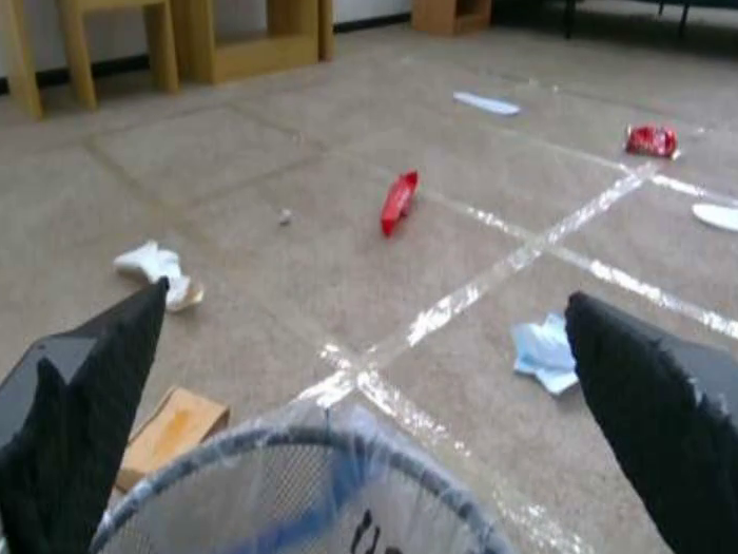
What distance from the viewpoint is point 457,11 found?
10.790 ft

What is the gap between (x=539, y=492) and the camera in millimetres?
641

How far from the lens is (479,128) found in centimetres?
179.6

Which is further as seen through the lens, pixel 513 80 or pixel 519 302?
pixel 513 80

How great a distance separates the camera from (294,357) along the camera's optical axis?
822mm

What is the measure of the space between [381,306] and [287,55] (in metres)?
1.74

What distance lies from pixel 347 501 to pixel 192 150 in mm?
1427

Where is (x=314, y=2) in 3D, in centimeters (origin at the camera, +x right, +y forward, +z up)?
(-25.8, 245.5, 96.3)

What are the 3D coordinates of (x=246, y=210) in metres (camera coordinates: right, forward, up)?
(-0.298, 1.240, 0.120)

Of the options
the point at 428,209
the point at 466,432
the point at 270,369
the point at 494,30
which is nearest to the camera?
the point at 466,432

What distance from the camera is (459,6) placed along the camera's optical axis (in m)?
3.32

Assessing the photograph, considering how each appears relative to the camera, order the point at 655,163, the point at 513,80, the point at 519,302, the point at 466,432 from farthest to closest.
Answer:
the point at 513,80
the point at 655,163
the point at 519,302
the point at 466,432

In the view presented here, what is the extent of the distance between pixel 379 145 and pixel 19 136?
1.19m

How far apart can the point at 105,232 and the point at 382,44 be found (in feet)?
7.00

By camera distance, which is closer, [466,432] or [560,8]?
[466,432]

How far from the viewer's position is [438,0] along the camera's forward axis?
316.6 cm

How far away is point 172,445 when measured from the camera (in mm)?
554

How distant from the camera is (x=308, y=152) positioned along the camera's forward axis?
61.79 inches

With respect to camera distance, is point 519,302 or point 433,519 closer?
point 433,519

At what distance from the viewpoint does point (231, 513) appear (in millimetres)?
290

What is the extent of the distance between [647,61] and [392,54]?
48.44 inches

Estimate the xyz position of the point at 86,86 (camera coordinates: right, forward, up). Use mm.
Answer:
(-1021, 1812, 519)

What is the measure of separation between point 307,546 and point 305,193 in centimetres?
107.3
